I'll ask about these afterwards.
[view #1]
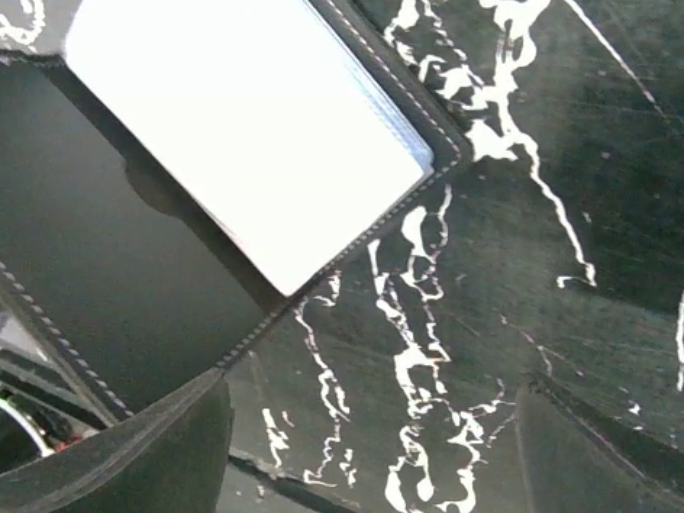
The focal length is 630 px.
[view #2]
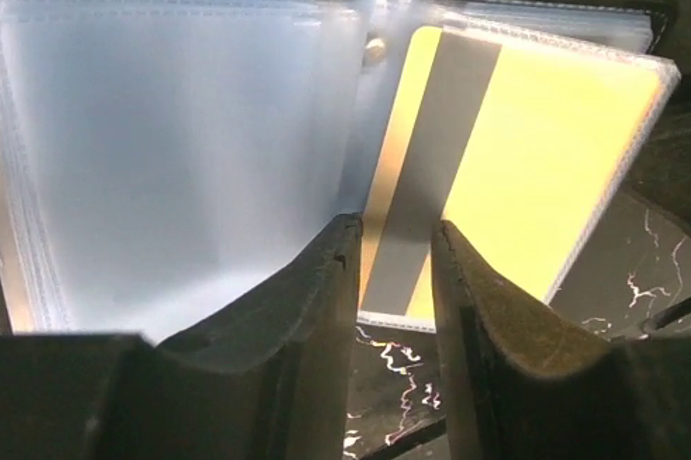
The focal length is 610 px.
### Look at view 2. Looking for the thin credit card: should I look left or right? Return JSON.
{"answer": "right"}

